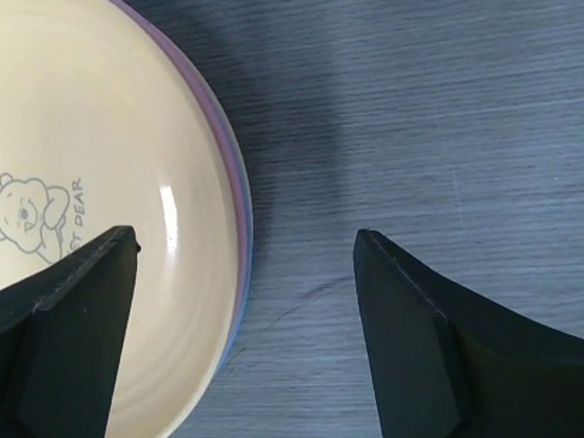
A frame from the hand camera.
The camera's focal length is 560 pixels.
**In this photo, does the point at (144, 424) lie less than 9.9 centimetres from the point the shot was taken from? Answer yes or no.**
No

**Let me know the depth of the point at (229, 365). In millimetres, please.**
About 263 millimetres

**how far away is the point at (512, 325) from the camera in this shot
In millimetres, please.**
About 87 millimetres

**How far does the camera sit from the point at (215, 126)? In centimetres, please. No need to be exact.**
About 19 centimetres

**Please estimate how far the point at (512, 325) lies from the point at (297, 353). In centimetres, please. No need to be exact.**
About 18 centimetres

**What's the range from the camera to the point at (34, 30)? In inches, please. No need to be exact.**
About 8 inches

